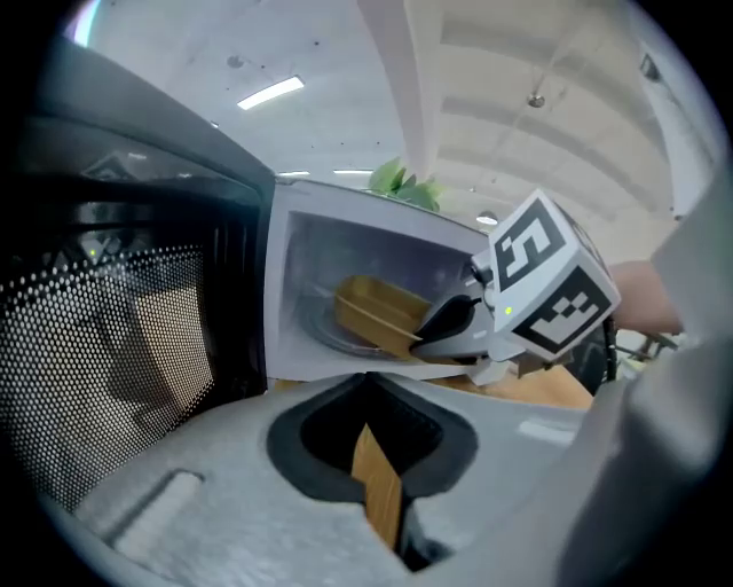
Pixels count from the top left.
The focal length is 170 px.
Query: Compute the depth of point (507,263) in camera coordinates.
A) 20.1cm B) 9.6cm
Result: B
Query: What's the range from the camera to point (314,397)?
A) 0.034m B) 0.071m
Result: B
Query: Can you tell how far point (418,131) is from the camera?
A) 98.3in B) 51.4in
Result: B
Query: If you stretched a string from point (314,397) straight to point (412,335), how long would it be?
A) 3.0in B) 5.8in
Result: B
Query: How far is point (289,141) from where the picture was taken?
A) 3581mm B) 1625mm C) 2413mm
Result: A
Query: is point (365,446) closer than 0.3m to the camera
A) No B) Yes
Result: B
